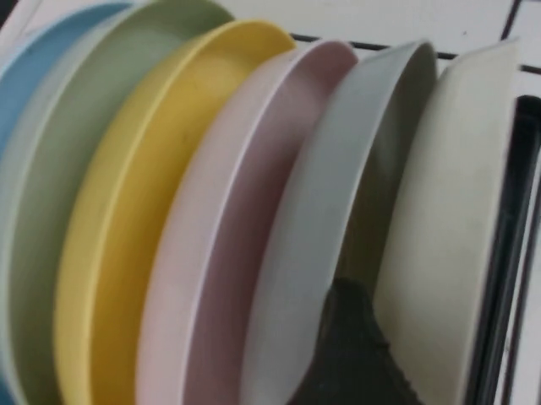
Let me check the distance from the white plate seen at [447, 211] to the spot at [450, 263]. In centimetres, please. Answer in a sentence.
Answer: The straight-line distance between the white plate seen at [447, 211] and the spot at [450, 263] is 1.3 centimetres.
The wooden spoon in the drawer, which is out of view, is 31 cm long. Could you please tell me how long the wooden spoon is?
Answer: 31 cm
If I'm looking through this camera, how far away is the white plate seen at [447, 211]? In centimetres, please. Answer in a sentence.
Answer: The estimated depth of the white plate seen at [447, 211] from the camera is 11.8 centimetres.
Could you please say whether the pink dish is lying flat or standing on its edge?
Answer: The pink dish is standing on its edge.
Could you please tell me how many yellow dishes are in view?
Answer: One
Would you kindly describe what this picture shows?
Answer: A close-up of several pastel-coloured dishes standing on edge in a row, with a dark, blurry object in front of them at the bottom and a light tiled surface behind.
